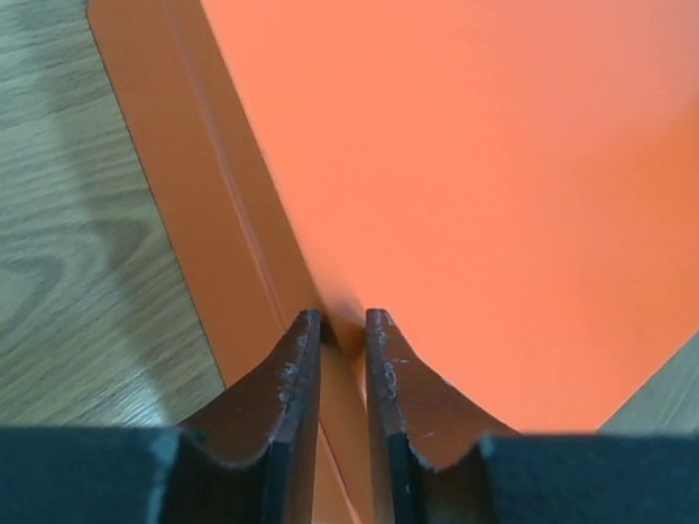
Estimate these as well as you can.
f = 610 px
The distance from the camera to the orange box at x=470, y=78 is 0.20 metres.
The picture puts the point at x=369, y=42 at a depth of 0.17 metres.
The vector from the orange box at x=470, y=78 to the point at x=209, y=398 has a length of 0.13 metres.
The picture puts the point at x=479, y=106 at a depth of 0.20 metres.
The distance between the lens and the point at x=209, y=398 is 0.20 metres.
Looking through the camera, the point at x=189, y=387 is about 0.20 metres away.
